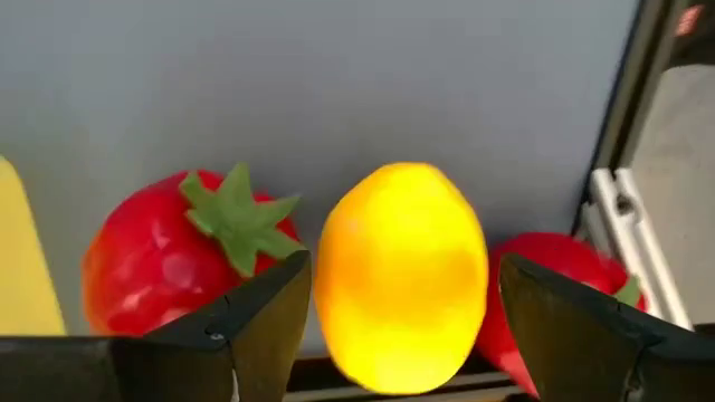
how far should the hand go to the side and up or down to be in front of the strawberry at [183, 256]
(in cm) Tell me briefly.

Shift 6.0 centimeters left and 0.7 centimeters up.

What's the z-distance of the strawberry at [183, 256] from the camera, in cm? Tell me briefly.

Roughly 10.2 centimeters.

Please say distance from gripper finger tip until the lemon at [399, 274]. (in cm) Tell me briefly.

0.4 centimeters.

